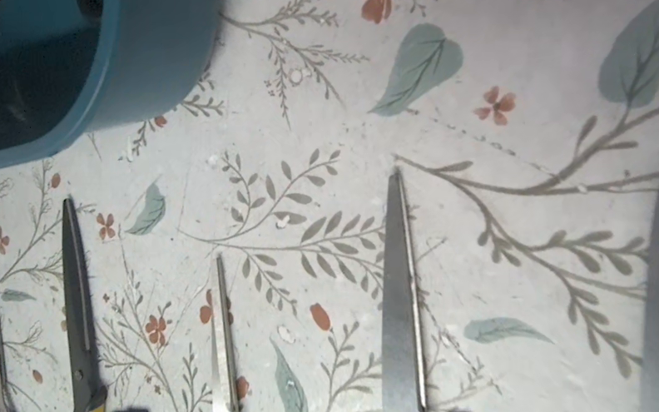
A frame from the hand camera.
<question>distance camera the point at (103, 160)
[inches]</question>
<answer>The camera is 9.8in from the point at (103, 160).</answer>
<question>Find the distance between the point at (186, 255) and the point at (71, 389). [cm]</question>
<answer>Approximately 10.6cm.</answer>
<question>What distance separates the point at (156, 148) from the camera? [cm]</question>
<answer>It's about 23.4cm away.</answer>
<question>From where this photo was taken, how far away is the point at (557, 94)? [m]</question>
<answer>0.163m, roughly.</answer>
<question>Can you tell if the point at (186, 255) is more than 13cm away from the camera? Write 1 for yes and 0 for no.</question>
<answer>1</answer>
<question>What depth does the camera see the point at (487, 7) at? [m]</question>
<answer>0.167m.</answer>
